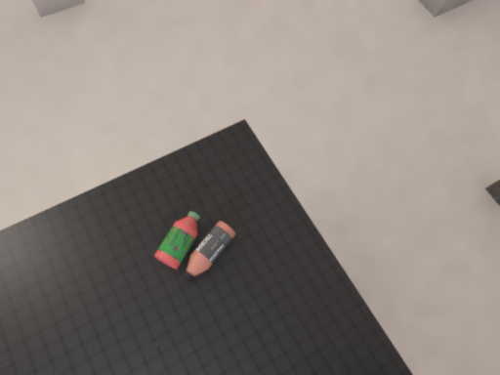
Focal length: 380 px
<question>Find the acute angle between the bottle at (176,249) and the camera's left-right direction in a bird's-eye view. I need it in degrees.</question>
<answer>63°</answer>
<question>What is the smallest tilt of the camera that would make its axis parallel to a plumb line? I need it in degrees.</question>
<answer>23°</answer>
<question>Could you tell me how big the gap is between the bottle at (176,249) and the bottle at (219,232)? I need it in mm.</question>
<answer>12 mm</answer>
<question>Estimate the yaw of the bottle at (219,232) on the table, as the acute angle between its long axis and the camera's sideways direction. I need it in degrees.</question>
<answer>53°</answer>
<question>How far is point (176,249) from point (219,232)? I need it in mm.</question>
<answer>111 mm</answer>
